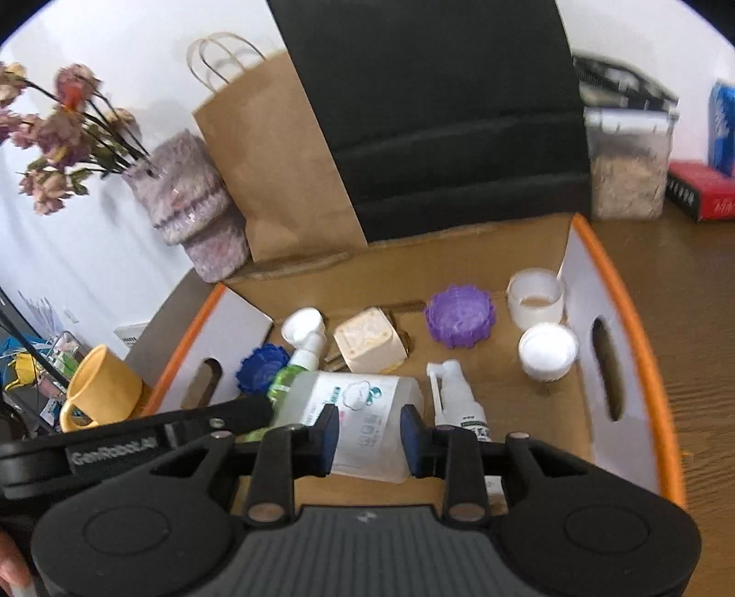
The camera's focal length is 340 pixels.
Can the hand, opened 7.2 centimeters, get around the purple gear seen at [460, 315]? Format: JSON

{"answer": true}

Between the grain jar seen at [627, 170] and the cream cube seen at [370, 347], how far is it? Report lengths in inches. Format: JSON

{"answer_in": 12.3}

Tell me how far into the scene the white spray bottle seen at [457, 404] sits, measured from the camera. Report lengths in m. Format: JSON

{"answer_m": 0.194}

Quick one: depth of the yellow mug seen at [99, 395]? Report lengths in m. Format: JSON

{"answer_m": 0.324}

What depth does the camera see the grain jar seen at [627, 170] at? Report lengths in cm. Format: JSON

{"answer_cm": 24.1}

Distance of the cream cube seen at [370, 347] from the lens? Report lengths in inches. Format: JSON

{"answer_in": 9.7}

